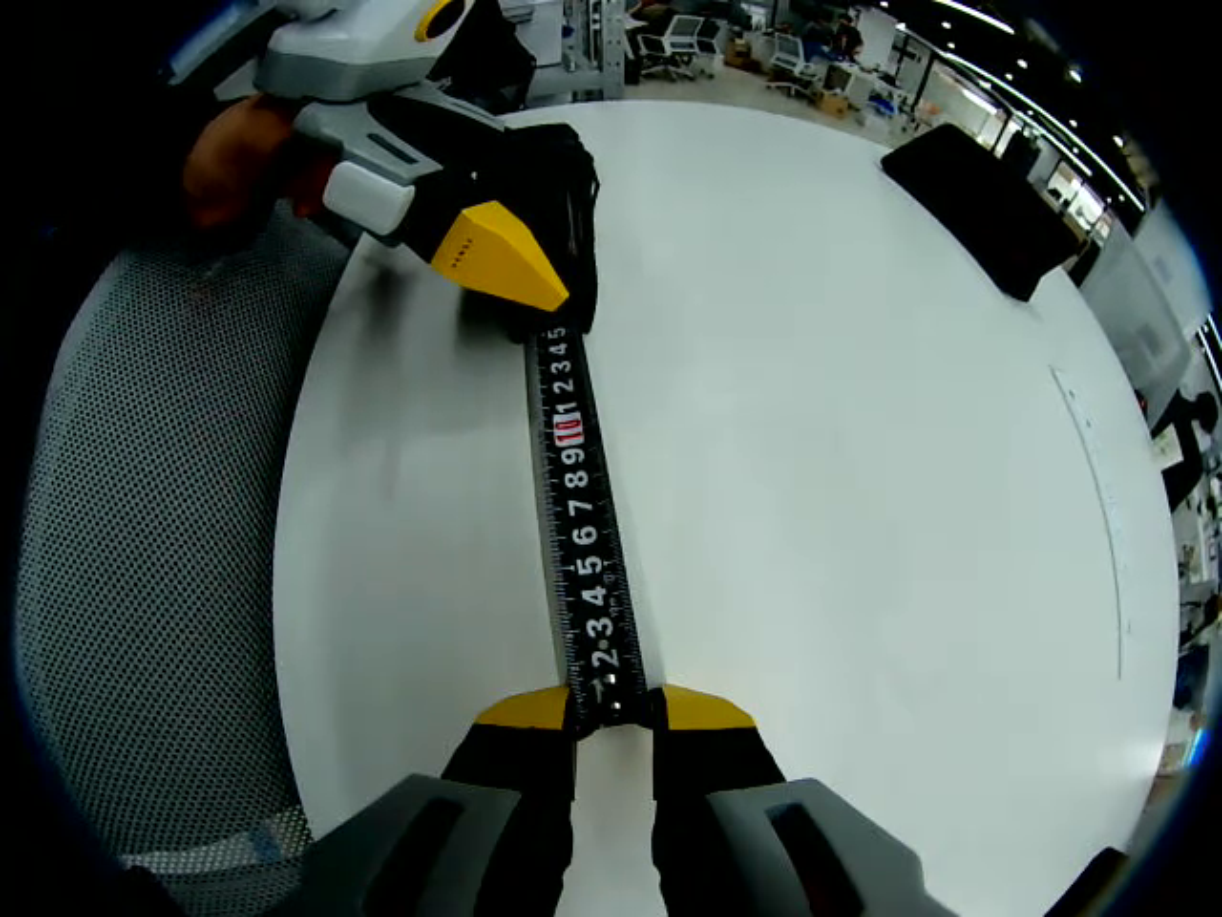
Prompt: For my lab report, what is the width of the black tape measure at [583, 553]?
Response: 2.4cm.

